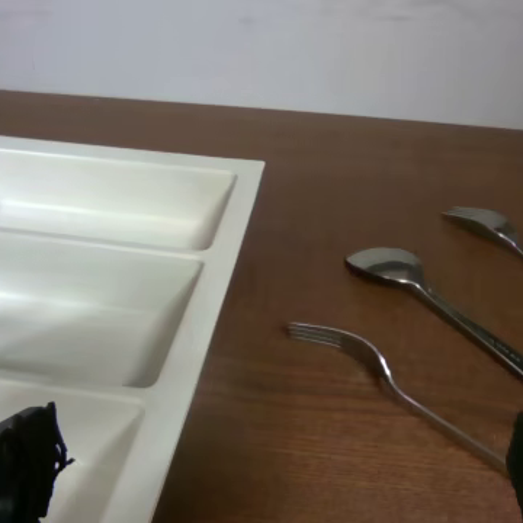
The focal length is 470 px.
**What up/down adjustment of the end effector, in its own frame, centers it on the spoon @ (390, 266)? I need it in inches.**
Down: 3.1 inches.

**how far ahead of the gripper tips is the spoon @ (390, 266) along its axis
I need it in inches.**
About 9.7 inches.

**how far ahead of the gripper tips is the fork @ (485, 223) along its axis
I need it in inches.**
About 12.0 inches.

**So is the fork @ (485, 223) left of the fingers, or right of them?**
Right.

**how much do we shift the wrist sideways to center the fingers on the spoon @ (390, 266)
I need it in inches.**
Right: 3.1 inches.

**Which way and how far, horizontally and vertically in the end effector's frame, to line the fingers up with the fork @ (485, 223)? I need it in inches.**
Right: 6.8 inches / down: 2.6 inches.

